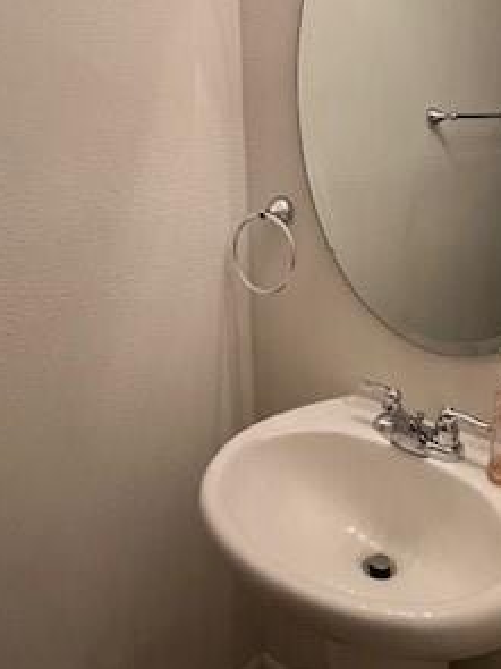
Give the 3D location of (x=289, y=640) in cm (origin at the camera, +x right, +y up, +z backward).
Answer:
(9, -67, -144)

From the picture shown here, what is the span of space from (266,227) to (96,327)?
39cm

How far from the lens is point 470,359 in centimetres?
93

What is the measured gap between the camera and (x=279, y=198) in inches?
43.6

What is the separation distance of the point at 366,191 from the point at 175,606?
0.91 metres

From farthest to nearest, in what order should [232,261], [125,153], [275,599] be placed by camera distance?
1. [232,261]
2. [125,153]
3. [275,599]

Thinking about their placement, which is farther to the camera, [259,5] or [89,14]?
[259,5]

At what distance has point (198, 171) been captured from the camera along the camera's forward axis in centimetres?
106

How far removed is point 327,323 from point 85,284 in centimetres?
45

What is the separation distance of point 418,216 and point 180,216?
1.40 ft

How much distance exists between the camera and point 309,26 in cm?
96

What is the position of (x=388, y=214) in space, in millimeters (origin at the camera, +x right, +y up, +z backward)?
(244, 216, -994)

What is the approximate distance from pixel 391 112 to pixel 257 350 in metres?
0.58

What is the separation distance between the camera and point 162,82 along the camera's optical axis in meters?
0.96

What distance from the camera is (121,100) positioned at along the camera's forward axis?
91 cm

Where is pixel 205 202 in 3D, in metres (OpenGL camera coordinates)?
(-0.09, 0.26, -1.09)

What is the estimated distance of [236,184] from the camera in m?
1.14

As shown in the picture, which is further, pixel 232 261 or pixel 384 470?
pixel 232 261

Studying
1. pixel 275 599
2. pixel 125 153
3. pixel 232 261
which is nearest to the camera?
pixel 275 599

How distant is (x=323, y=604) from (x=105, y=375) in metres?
0.52

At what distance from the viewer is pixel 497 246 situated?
886mm

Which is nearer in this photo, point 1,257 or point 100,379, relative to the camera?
point 1,257

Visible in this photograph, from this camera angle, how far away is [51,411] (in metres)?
0.98
